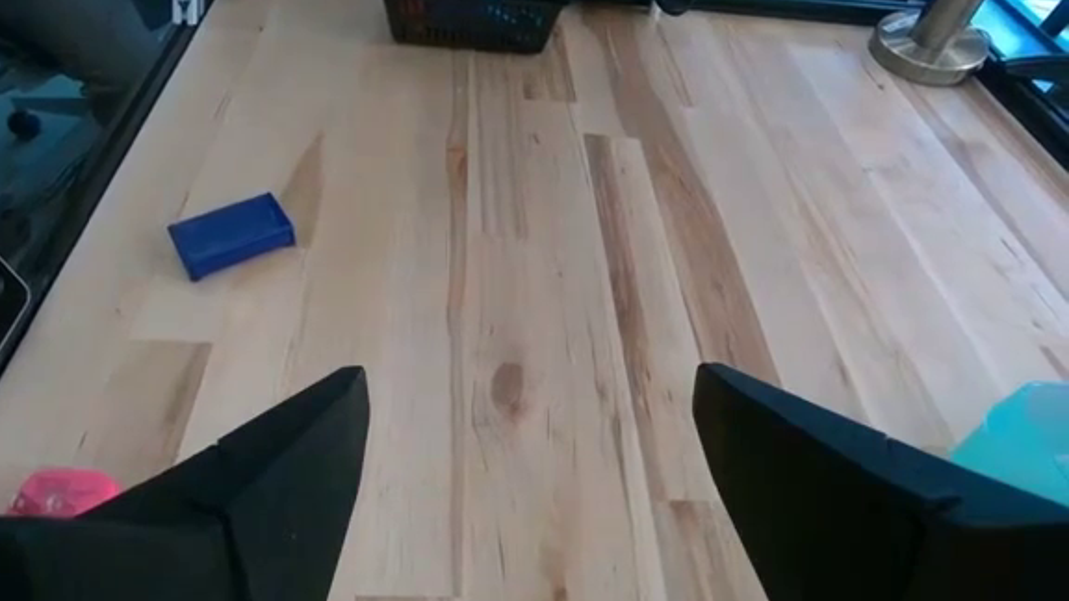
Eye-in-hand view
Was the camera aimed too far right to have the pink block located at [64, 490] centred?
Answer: Yes
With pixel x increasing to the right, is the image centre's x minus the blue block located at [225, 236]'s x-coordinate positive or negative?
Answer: Positive
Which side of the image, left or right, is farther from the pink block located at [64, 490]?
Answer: Right
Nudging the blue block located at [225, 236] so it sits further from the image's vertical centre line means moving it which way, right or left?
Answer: Left
